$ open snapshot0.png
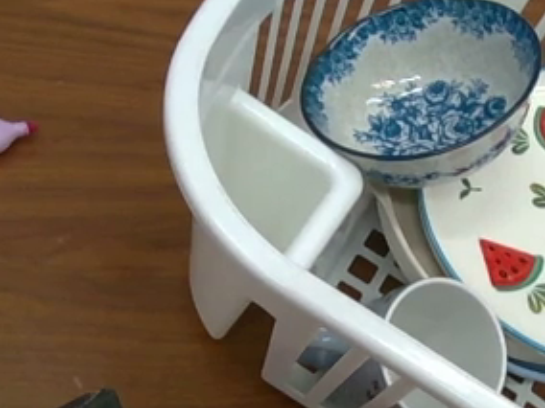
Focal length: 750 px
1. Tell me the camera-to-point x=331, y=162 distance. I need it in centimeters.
34.7 cm.
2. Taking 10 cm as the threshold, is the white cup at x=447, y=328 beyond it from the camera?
Yep.
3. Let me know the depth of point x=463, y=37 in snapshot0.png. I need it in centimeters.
40.0 cm.
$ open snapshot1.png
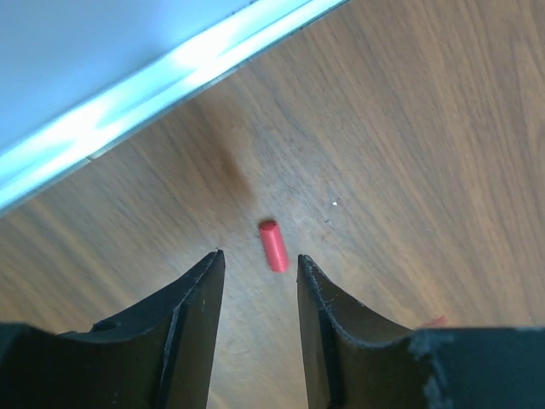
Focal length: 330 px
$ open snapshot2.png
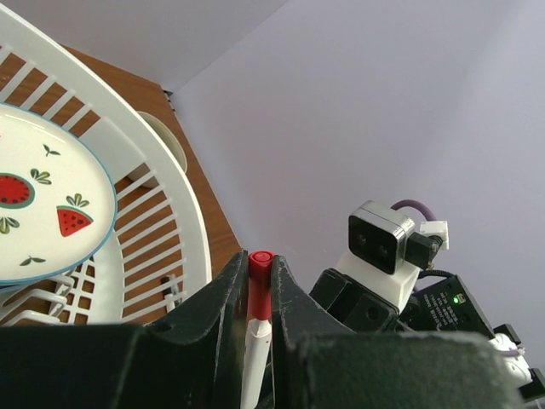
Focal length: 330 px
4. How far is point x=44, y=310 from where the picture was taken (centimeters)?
35.3 cm.
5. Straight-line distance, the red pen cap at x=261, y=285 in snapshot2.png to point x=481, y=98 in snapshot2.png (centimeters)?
72.6 cm.
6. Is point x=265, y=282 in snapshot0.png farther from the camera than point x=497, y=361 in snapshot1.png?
Yep.
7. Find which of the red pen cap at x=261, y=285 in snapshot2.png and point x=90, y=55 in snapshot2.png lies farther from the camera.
Point x=90, y=55 in snapshot2.png.
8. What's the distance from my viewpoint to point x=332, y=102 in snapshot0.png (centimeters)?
39.8 cm.
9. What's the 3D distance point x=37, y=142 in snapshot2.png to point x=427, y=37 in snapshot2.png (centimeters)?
73.6 cm.
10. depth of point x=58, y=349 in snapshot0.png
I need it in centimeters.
38.5 cm.
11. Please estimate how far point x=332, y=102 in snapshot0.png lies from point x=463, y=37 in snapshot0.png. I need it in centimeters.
7.9 cm.
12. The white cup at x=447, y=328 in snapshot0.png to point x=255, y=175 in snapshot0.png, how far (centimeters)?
11.5 cm.
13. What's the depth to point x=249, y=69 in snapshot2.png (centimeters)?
85.6 cm.
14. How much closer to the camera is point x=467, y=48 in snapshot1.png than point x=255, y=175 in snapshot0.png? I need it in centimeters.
15.1 cm.
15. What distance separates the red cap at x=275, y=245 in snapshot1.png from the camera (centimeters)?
20.7 cm.
